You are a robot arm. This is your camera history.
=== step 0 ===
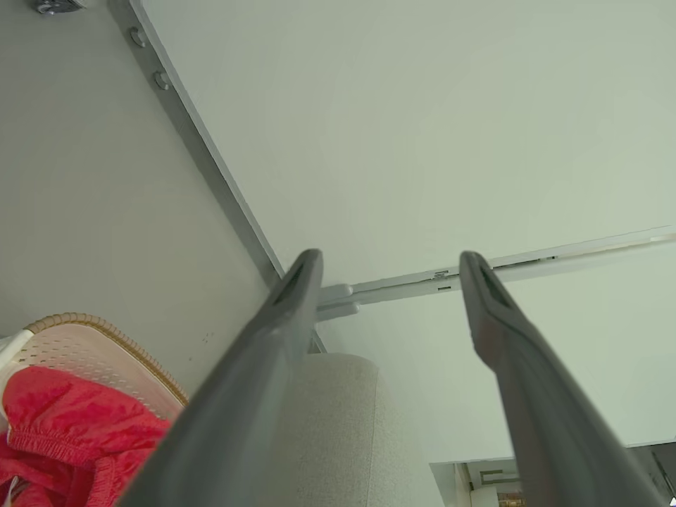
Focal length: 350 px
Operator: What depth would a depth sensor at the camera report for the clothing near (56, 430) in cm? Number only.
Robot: 39.5
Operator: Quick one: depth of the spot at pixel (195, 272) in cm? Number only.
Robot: 75.7
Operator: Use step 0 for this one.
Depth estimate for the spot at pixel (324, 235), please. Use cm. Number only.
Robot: 86.1
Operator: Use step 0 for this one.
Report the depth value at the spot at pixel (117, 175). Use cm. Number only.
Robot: 62.9
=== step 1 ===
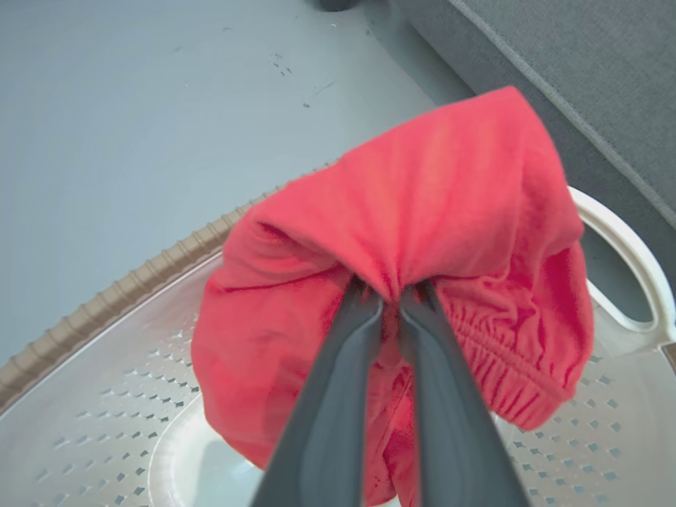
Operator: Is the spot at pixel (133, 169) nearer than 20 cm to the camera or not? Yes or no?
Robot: No.
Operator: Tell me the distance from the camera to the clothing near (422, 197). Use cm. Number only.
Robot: 9.1
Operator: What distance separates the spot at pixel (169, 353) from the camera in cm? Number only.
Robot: 18.0
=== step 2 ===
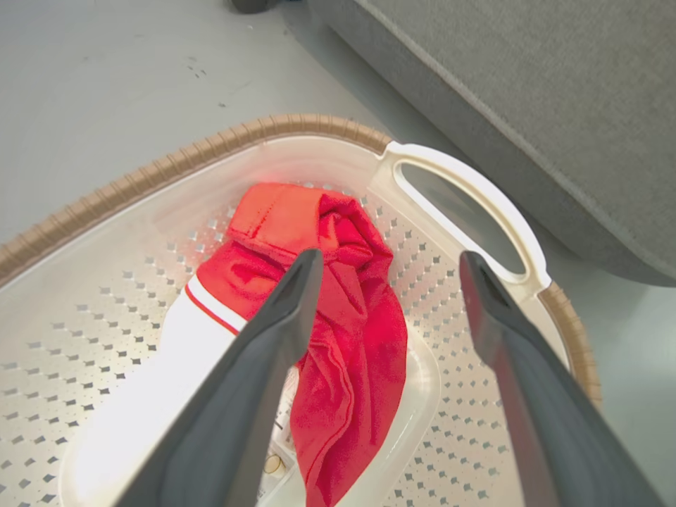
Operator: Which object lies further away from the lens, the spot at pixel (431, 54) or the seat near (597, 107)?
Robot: spot at pixel (431, 54)
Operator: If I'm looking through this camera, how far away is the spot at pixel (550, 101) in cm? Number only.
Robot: 22.1
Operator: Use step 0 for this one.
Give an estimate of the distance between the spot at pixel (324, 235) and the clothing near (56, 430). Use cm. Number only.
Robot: 58.7
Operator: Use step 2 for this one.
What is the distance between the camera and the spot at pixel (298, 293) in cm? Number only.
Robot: 8.8
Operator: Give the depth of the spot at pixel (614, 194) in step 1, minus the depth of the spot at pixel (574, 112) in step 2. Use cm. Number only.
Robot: 4.0
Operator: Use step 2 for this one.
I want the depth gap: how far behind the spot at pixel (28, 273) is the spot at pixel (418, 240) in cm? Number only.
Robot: 7.7
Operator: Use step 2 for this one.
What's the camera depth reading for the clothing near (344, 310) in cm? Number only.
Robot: 22.0
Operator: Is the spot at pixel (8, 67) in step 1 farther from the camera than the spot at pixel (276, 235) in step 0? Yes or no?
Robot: No.
